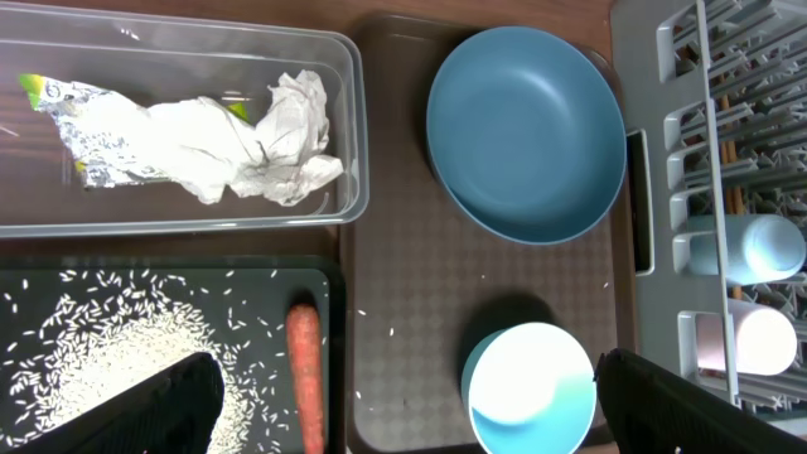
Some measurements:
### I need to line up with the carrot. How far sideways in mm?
About 82 mm left, I think.

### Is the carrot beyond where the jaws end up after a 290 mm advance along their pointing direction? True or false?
false

